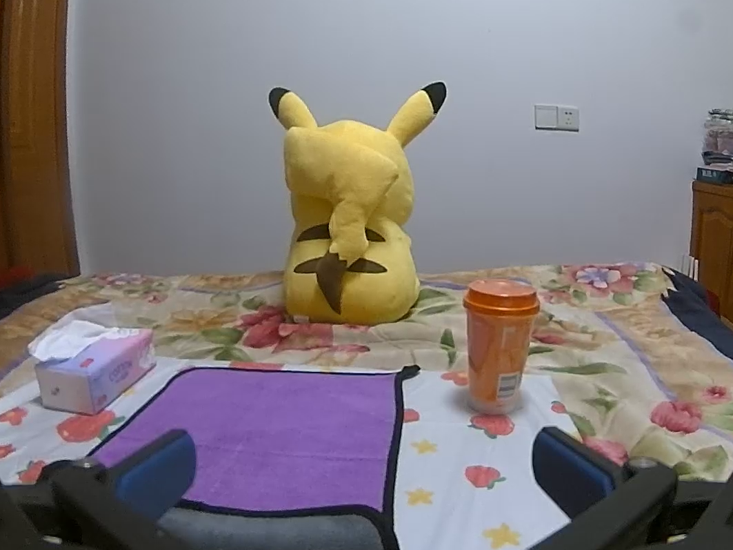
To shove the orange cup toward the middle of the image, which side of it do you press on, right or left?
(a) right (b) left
(a)
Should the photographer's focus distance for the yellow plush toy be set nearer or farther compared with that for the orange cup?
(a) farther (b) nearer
(a)
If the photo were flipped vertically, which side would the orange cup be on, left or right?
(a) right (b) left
(a)
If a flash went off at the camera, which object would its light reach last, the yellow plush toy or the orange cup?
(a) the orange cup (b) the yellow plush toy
(b)
